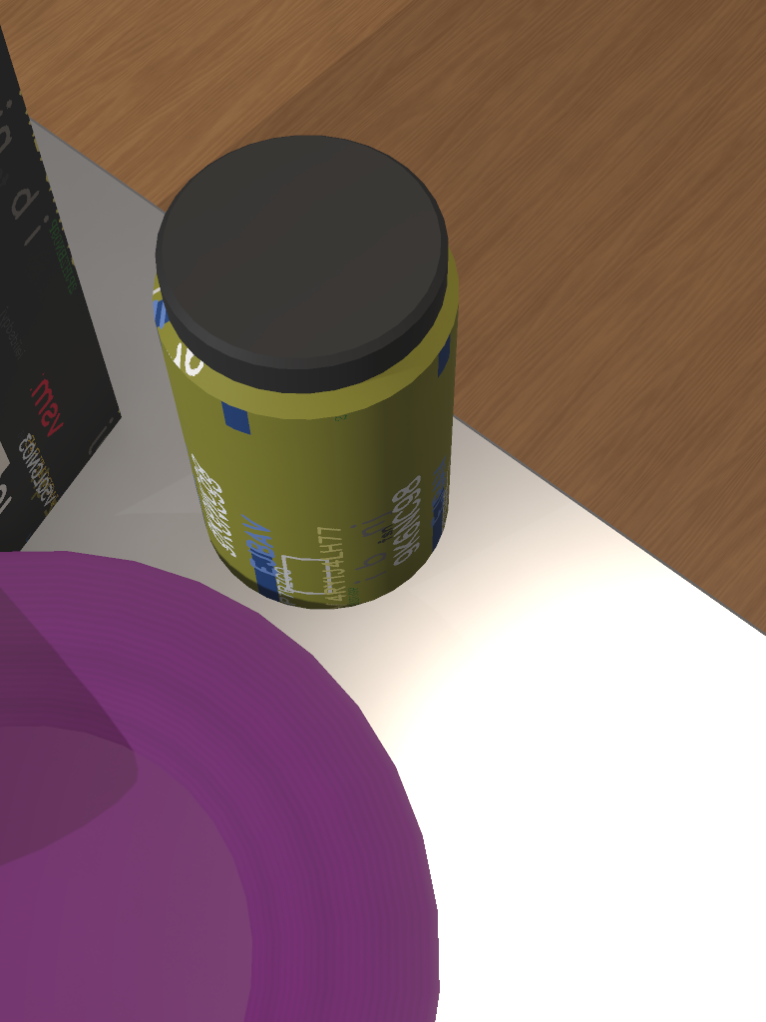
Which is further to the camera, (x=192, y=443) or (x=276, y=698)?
(x=276, y=698)

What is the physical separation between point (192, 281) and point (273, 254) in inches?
0.86

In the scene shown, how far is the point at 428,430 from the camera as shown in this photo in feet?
1.40

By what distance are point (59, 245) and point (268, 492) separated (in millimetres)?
97

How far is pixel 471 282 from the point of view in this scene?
142.1cm

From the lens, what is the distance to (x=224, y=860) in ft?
1.49

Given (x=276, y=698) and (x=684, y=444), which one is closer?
(x=276, y=698)

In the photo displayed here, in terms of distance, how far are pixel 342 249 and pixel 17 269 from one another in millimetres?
101

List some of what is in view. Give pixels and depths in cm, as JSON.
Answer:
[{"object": "jar", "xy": [312, 364], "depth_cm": 37.5}]

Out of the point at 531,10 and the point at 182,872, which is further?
the point at 531,10

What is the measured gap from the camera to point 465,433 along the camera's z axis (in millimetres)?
529

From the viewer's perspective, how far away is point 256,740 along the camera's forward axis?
464 millimetres

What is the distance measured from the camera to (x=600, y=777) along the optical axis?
0.47 meters

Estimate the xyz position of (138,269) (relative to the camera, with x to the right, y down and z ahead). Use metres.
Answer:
(-0.090, -0.089, 0.564)

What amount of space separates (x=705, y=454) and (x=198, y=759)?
0.94 meters

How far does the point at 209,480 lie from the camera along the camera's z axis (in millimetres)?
445

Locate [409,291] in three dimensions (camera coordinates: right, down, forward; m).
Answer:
(0.007, -0.055, 0.383)

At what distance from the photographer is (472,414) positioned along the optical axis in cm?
135.3
